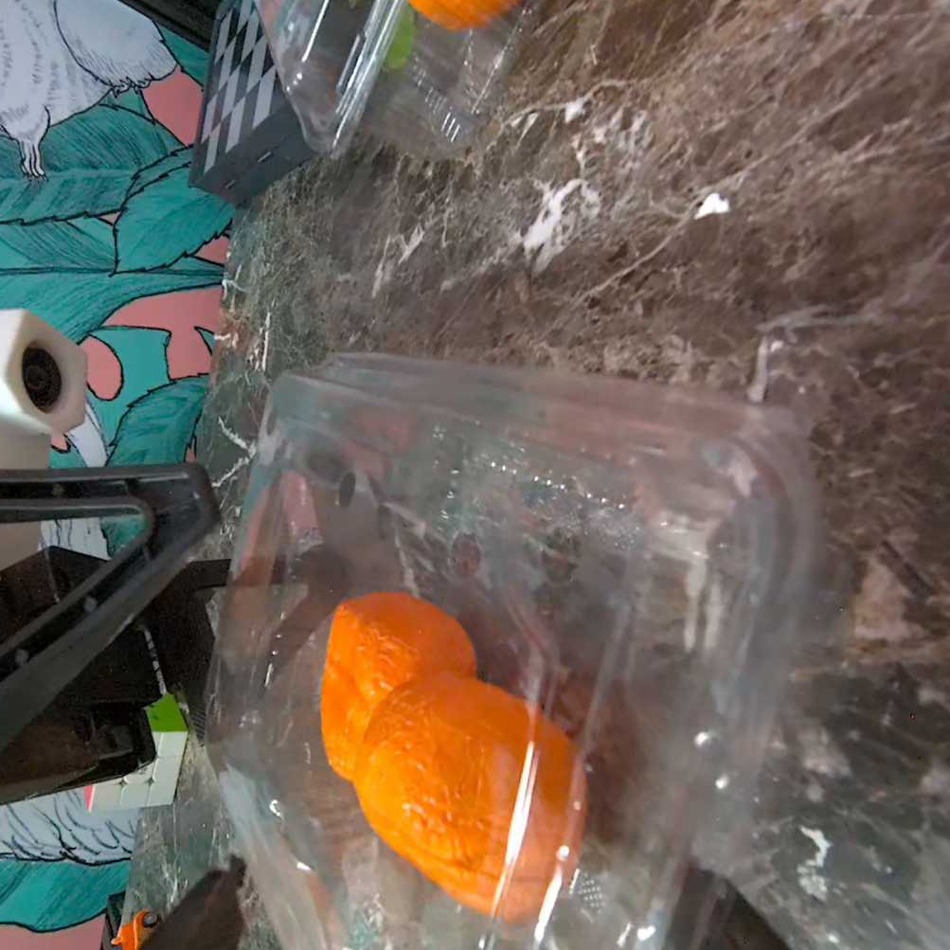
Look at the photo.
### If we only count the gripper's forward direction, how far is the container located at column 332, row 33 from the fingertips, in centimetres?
Roughly 19.3cm.

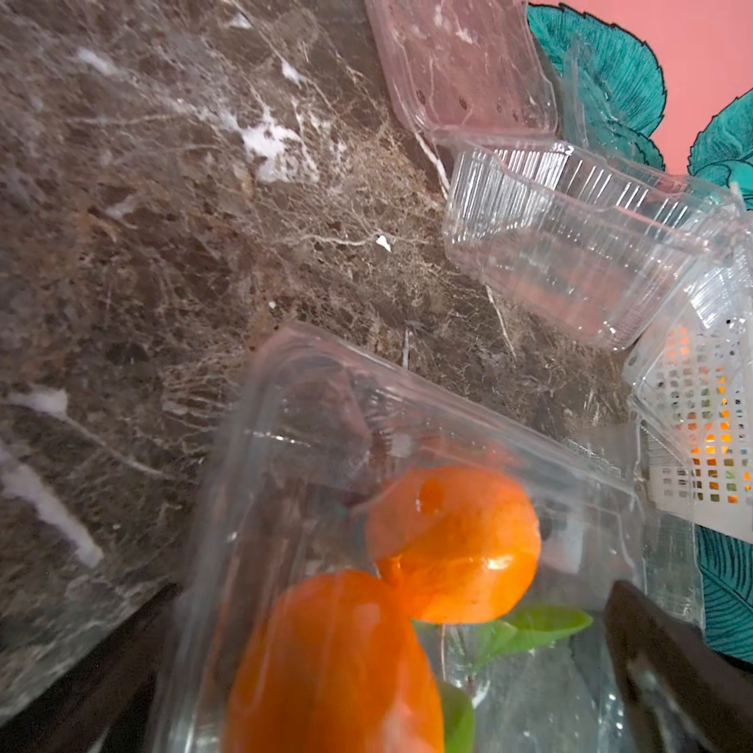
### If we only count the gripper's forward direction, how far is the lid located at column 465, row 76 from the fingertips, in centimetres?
Roughly 26.2cm.

